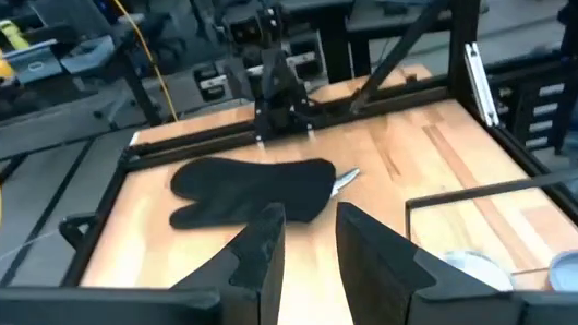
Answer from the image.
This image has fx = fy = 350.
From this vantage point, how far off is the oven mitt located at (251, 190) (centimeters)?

approximately 61.5 centimeters

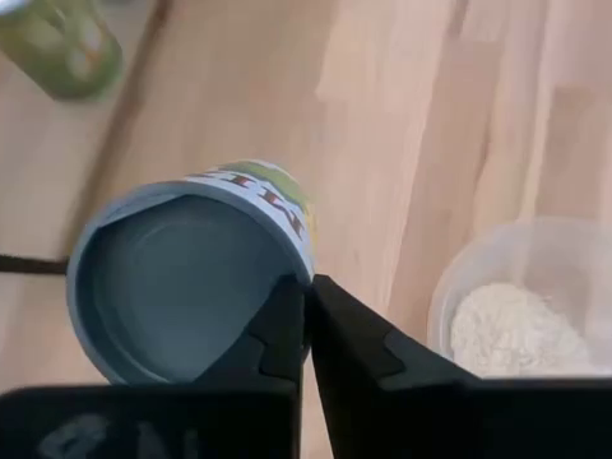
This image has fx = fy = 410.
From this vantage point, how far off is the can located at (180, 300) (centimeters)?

approximately 11.7 centimeters

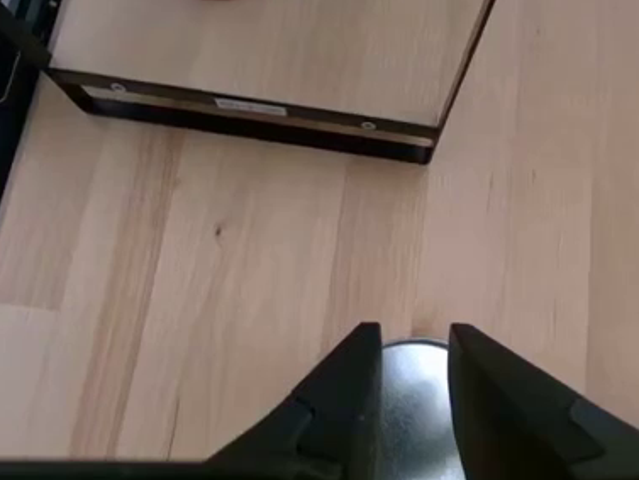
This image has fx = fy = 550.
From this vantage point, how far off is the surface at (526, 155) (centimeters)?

approximately 31.2 centimeters

